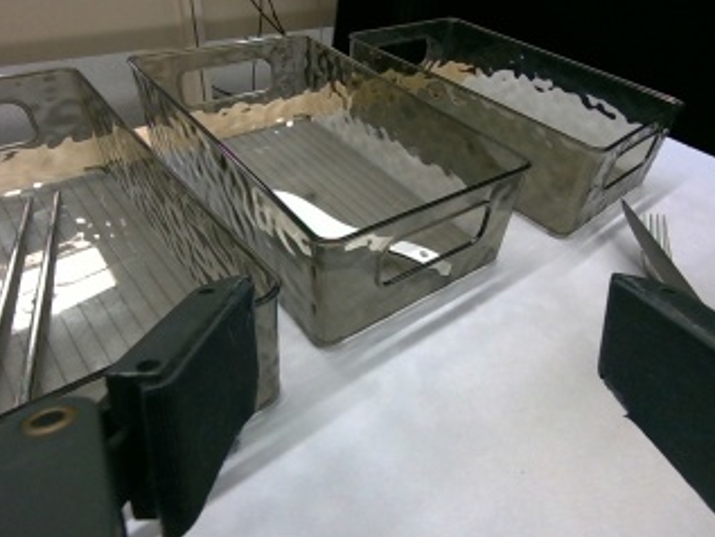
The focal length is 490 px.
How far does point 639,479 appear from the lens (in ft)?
0.731

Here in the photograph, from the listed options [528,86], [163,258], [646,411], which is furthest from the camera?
[528,86]

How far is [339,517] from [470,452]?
0.068m

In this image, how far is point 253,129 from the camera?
0.458m

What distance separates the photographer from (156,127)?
379 millimetres

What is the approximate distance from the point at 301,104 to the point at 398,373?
12.11 inches

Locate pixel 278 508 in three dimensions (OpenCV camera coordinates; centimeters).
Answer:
(-3.3, 10.1, 20.7)

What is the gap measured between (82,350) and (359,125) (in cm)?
27.4

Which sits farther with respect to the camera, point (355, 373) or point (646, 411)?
point (355, 373)

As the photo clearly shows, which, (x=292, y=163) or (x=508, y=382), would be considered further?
(x=292, y=163)

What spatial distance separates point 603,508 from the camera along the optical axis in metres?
0.212

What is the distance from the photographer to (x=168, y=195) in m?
0.278

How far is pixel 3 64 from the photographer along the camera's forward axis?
3.998 ft

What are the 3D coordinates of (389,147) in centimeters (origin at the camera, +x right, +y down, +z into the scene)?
(2.6, -9.9, 40.0)

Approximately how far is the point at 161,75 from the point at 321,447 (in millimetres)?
317

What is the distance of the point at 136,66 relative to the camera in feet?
1.214

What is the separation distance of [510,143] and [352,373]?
0.707ft

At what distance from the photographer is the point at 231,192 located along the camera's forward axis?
29.2 cm

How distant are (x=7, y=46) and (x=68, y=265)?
121.8 centimetres

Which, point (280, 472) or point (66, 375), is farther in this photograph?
point (66, 375)

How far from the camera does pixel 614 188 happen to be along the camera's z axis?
1.241 feet

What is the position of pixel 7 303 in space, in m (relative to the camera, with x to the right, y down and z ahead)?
(-0.190, 0.019, 0.279)

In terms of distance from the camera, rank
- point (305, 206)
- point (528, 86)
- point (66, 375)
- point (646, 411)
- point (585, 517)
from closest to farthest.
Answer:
point (646, 411)
point (585, 517)
point (66, 375)
point (305, 206)
point (528, 86)
